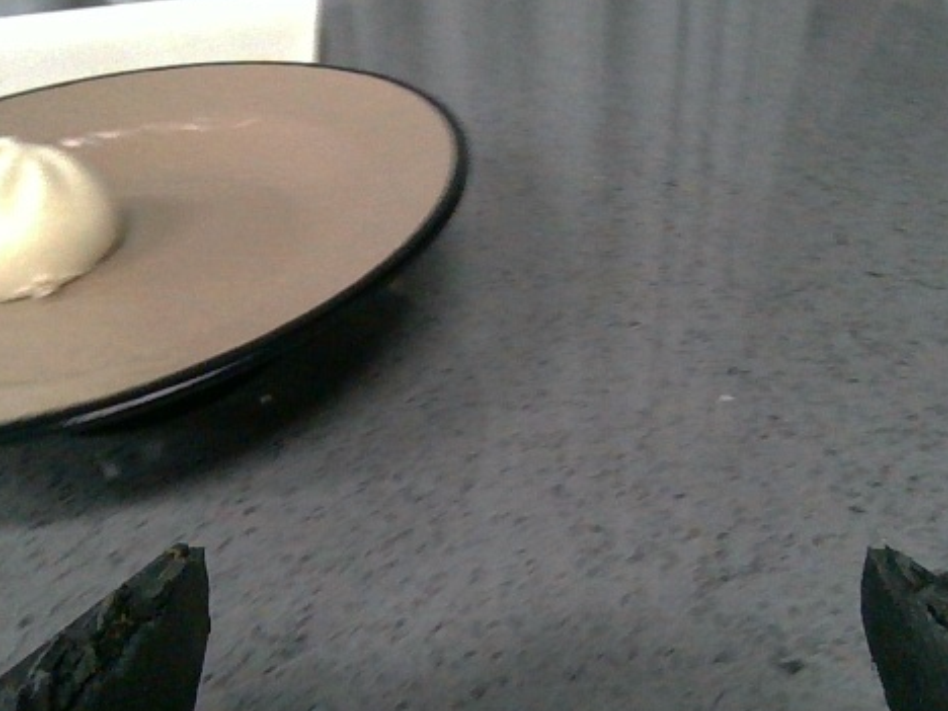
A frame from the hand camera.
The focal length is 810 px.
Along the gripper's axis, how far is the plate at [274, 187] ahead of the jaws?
approximately 8.0 inches
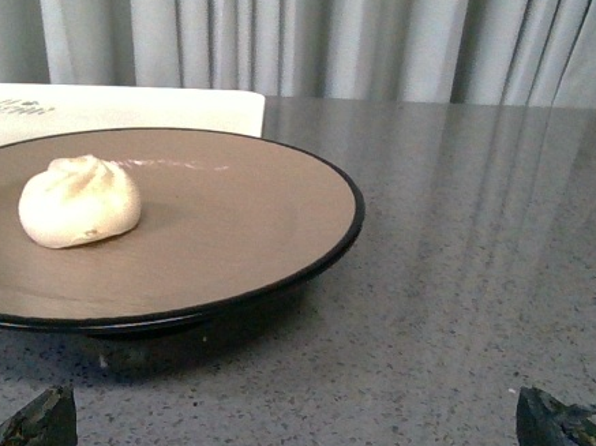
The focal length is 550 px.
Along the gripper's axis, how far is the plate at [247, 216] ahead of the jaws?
approximately 7.7 inches
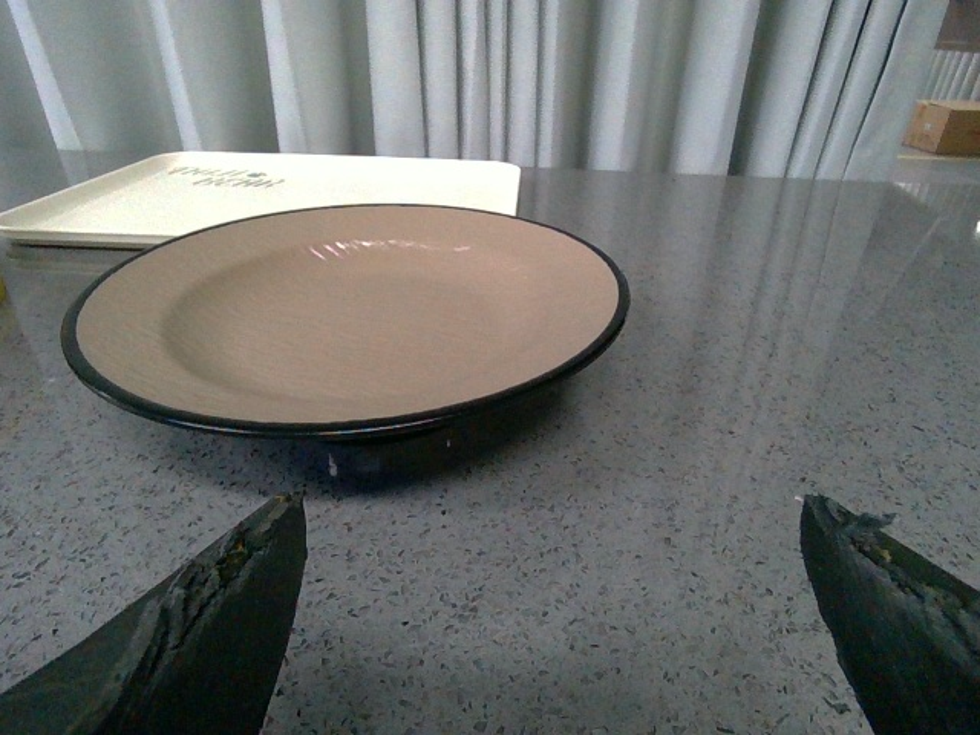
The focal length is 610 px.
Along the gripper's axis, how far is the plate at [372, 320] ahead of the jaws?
approximately 7.2 inches
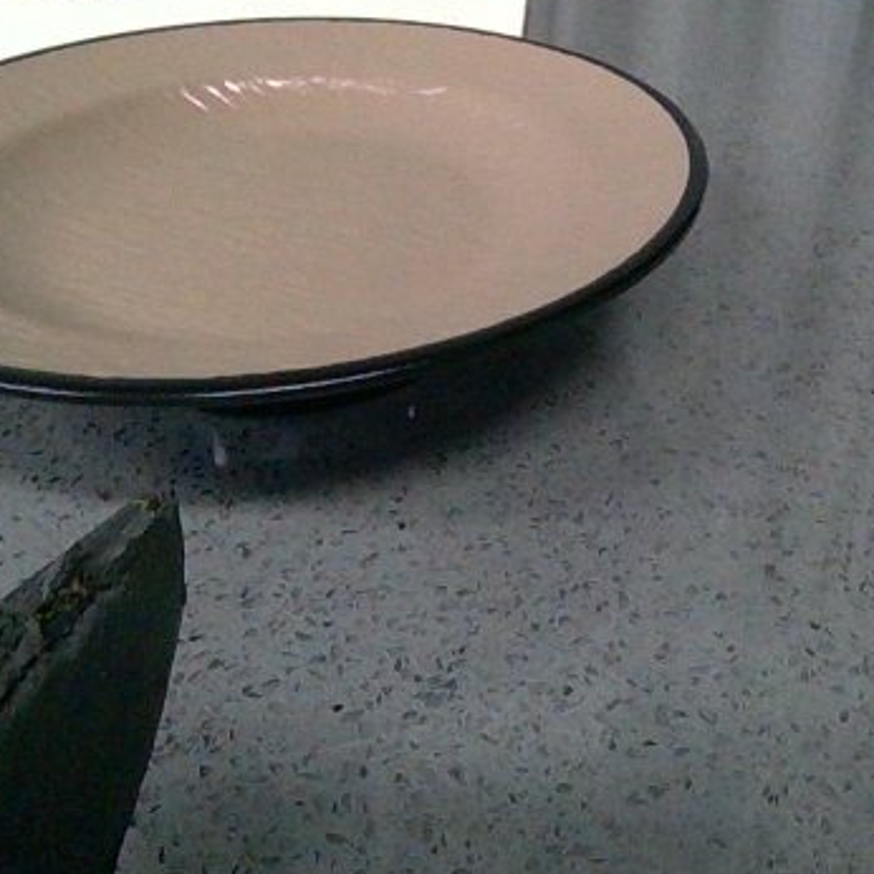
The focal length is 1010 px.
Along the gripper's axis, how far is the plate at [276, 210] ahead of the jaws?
approximately 7.3 inches
